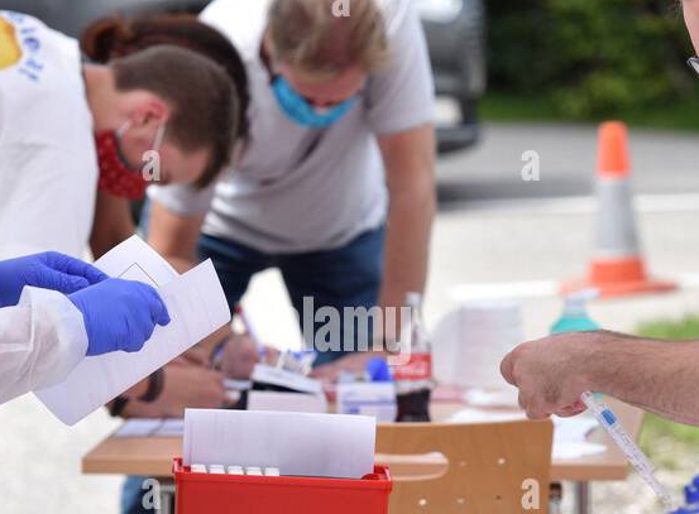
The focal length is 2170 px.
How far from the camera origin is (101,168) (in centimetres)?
432

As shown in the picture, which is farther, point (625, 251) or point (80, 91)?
point (625, 251)

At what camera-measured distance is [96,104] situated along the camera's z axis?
4255 millimetres

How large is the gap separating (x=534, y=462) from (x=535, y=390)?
1.02m

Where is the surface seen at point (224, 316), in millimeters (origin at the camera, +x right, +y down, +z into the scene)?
(-178, 84, 3080)

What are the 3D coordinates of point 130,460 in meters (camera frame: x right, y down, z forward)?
(-0.42, 0.39, 4.12)

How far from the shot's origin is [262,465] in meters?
3.09

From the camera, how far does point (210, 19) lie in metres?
5.29

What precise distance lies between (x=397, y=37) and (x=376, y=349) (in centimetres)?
75

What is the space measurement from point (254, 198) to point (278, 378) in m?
1.02

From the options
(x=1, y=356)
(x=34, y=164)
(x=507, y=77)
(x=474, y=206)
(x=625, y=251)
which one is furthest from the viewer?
(x=507, y=77)

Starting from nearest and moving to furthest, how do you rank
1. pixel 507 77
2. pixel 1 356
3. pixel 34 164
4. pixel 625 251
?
pixel 1 356 < pixel 34 164 < pixel 625 251 < pixel 507 77

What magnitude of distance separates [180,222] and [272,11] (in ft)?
1.74

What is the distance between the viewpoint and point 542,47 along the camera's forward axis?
16.8 metres

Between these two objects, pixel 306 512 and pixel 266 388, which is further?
pixel 266 388

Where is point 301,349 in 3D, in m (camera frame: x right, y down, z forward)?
(-0.12, 0.22, 5.25)

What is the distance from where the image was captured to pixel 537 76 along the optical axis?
16793 millimetres

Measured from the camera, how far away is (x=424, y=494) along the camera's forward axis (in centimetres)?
388

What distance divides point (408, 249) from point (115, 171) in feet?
4.42

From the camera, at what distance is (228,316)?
307 cm

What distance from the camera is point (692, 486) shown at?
442cm

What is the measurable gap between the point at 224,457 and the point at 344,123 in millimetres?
2344
